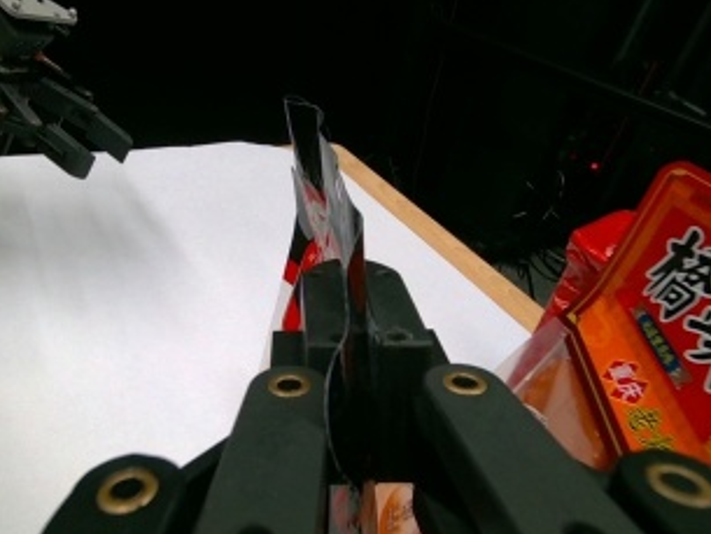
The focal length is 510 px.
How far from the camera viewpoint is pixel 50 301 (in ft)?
1.325

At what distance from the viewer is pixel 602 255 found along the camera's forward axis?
0.829ft

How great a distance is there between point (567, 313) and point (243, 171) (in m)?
0.499

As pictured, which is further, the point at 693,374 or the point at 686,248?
the point at 686,248

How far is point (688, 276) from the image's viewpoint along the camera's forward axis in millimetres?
203

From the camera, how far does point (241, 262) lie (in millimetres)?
504

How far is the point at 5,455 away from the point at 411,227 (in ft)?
1.592

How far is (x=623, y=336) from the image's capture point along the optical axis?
0.220 metres

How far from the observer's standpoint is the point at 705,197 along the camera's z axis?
0.204 m

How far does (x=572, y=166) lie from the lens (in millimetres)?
1979

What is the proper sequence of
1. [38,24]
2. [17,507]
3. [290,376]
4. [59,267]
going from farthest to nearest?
1. [59,267]
2. [38,24]
3. [17,507]
4. [290,376]

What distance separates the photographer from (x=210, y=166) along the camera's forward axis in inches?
25.65

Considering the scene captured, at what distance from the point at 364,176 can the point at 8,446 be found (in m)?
0.563

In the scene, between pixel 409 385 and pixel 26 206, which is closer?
pixel 409 385

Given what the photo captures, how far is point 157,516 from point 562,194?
213.2 centimetres

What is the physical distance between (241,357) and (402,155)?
140.7cm

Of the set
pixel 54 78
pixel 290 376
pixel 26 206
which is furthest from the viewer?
pixel 26 206

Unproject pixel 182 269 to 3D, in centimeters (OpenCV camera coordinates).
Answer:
(-16.6, 0.2, 47.5)

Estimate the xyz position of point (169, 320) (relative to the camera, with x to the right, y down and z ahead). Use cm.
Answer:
(-15.9, 4.6, 41.9)

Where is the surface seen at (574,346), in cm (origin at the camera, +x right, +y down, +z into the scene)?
(9.5, 3.5, 23.2)

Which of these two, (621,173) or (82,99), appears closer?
(82,99)

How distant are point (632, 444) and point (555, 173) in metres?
1.897

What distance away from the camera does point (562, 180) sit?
6.471ft
